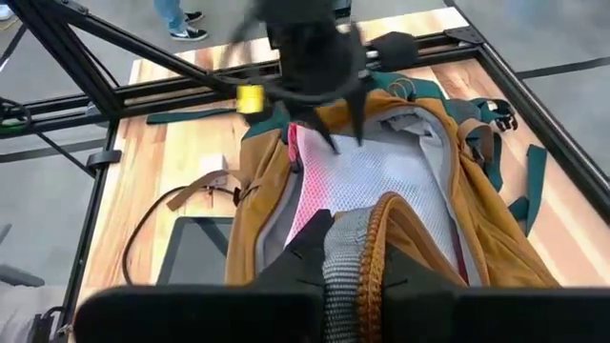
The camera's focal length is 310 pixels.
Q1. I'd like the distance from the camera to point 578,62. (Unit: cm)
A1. Around 212.9 centimetres.

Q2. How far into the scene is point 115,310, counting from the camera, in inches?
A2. It's 1.3 inches away.

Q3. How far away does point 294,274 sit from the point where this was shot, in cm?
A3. I'd estimate 6.2 centimetres.

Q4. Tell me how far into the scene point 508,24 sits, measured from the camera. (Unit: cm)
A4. Depth: 243.0 centimetres.

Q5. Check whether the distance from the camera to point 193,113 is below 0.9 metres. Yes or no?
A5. yes

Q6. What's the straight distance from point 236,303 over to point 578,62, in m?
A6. Roughly 2.933 metres.

